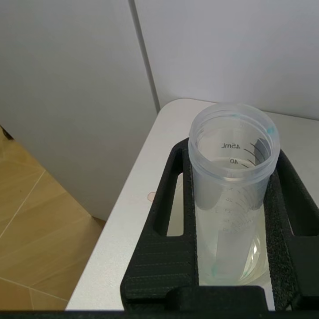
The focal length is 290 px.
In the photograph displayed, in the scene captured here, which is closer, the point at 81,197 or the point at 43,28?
the point at 43,28

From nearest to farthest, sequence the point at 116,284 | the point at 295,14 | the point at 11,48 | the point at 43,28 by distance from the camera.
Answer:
the point at 295,14
the point at 116,284
the point at 43,28
the point at 11,48

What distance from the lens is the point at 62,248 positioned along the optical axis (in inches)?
45.12

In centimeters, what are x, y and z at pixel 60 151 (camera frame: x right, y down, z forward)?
(-22.5, -1.8, 70.0)

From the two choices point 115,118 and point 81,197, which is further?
point 81,197

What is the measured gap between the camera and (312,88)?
0.26 m

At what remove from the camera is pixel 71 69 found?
402 millimetres

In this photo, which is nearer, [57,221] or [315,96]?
[315,96]

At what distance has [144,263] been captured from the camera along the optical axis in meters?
0.07

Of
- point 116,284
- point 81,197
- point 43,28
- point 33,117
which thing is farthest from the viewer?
point 81,197

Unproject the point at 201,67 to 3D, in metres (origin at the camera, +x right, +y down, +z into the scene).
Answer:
(0.044, -0.094, 0.290)

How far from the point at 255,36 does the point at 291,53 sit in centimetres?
3.6

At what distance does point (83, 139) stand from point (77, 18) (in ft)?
0.97

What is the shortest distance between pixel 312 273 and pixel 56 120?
21.88 inches

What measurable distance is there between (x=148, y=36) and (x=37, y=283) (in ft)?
3.52

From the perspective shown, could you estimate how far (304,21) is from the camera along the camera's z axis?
0.21 m

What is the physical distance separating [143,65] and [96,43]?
5.9 cm

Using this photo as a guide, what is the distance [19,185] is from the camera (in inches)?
52.82

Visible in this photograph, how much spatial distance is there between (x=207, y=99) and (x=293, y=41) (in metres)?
0.12

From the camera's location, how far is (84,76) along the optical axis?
15.87 inches

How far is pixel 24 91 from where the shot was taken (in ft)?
1.68

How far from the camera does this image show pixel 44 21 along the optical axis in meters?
0.34

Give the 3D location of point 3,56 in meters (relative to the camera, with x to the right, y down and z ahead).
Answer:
(-0.223, -0.149, 0.448)
